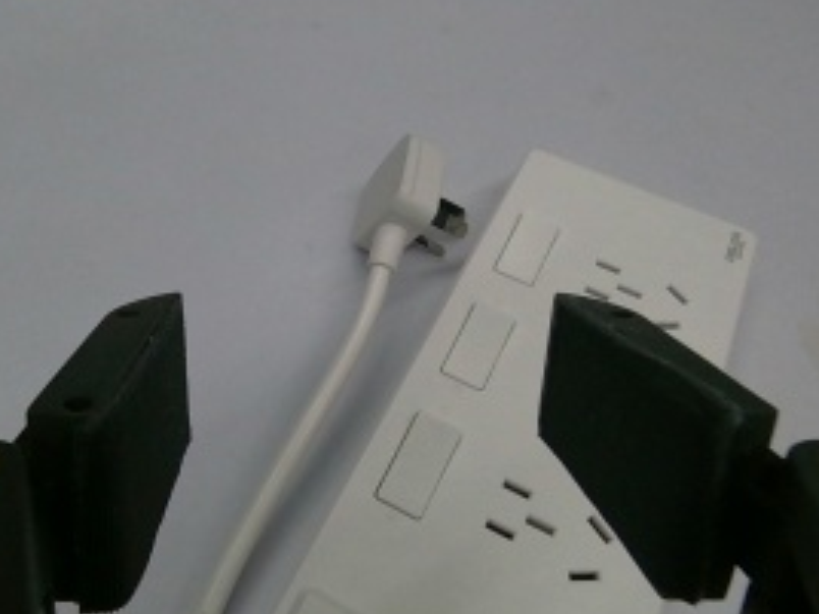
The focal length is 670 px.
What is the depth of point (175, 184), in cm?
27.2
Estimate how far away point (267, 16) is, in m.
0.331
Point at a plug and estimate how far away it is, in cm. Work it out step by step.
Pixel: (404, 209)
Edges: (373, 174), (444, 246)
Size in the image = √((444 − 373)² + (246 − 174)²) = 101 px
Actual size ≈ 3.7 cm
Distance = focal length × actual size ÷ size in the image = 670 × 3.7 ÷ 101 = 24.5 cm
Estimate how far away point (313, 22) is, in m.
0.329
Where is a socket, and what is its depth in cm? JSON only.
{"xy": [475, 581], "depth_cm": 16.9}
